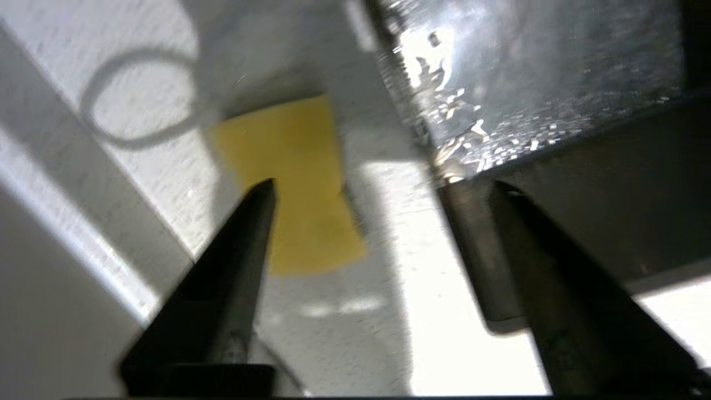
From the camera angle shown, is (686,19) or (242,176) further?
(686,19)

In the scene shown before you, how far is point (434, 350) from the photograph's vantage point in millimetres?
271

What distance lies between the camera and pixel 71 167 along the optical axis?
173 millimetres

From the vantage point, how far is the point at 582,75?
0.386 meters

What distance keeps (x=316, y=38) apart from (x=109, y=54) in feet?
0.340

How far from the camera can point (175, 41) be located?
6.82 inches

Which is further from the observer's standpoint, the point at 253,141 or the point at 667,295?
the point at 667,295

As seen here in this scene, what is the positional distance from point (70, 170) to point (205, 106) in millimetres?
71

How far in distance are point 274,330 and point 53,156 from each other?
0.169m

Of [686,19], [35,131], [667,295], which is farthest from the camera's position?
[686,19]

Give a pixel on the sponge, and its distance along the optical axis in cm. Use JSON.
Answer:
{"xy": [300, 194], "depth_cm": 20.3}

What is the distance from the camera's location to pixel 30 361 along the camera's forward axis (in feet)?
0.630

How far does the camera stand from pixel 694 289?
0.803ft

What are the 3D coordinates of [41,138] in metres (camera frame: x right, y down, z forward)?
(-0.146, -0.031, 0.165)

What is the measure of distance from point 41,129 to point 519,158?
0.417 m

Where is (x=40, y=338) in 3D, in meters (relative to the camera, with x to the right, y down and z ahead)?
(-0.178, 0.075, 0.199)

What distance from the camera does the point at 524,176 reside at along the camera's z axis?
40.7cm

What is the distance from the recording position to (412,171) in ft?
0.664
